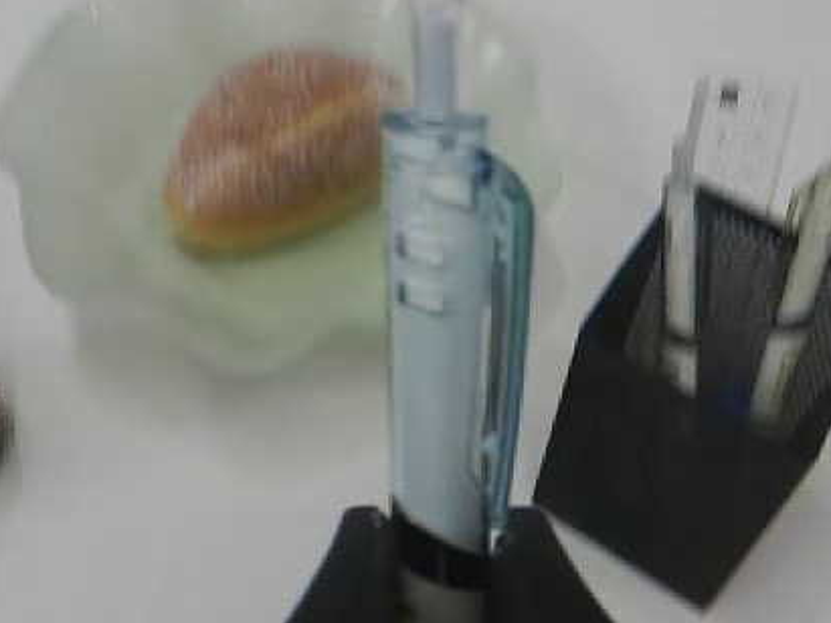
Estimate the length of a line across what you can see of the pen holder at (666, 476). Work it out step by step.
Physical span: about 12.7 cm
Edge pixels: (622, 556), (777, 225)
Span in pixels = sqrt((777 - 622)^2 + (556 - 225)^2) = 365 px
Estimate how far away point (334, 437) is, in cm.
38.0
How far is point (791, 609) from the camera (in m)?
0.35
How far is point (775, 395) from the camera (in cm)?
32.2
